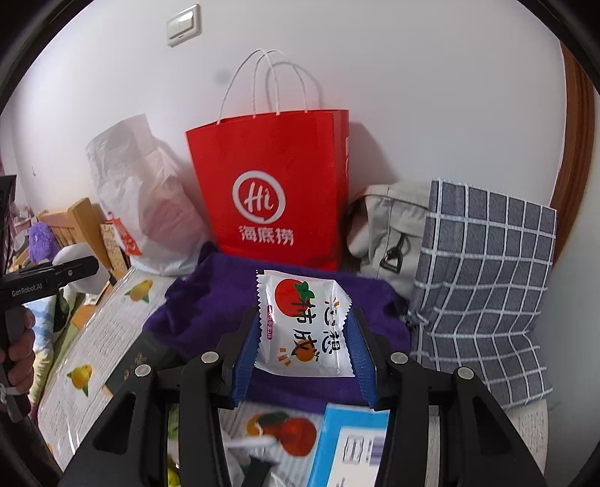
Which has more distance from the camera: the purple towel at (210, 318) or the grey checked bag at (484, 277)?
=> the purple towel
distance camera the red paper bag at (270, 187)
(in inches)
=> around 12.3in
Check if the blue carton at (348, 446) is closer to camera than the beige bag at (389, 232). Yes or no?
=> yes
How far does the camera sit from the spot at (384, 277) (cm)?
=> around 34.1cm
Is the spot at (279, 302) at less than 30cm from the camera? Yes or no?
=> yes
